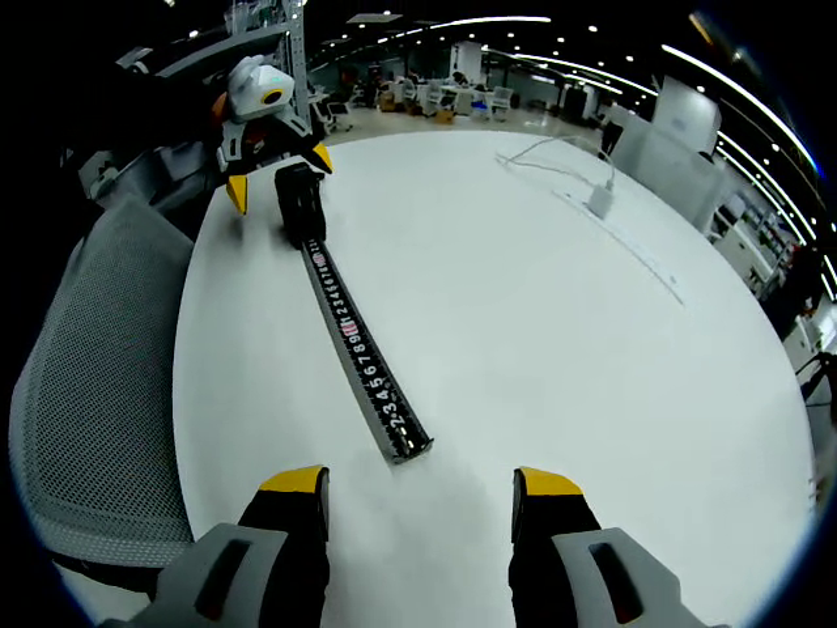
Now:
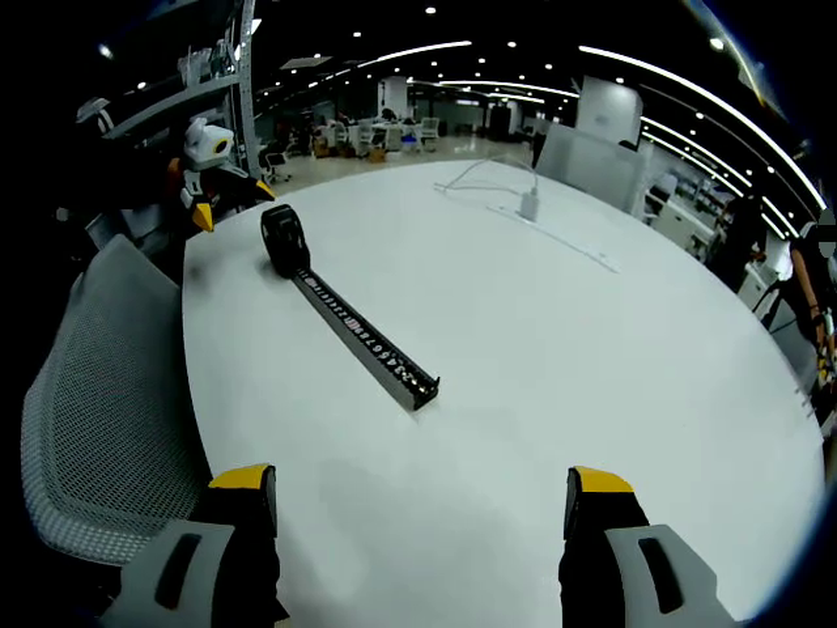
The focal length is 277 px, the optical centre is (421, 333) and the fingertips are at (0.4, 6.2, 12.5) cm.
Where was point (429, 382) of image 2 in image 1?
[421, 436]
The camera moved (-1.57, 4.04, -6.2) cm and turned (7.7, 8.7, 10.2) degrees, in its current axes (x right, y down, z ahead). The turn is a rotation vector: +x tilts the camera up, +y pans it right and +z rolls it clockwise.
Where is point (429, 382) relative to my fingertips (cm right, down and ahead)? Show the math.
Match in image 1: (421, 436)
Lens distortion: small
Without the rotation = (421, 436) rotated by (-7.7, -8.7, -10.2) degrees = (401, 484)
Disparity in y = 484 - 382 = 102 px
Pixels from centre = 484 - 333 = 151 px
Depth = (focal length · move down - pixels from centre · move ahead) / disparity = (277 · 4.04 - 151 · (-6.2)) / 102 = (1119.08 - (-936.2)) / 102 = 2055.28 / 102 = 20.1 cm
Right of the camera = (x - centre x) · depth / focal length = (429 - 421) · 20.1 / 277 = 0.6 cm
Down from the camera = (y - centre y) · depth / focal length = (382 - 333) · 20.1 / 277 = 3.6 cm
Offset = (right, down, depth) - fingertips = (0.6, 3.6, 20.1) - (0.4, 6.2, 12.5) = (0.2, -2.6, 7.6) cm
If I closed now, would that point be between the fingertips? no
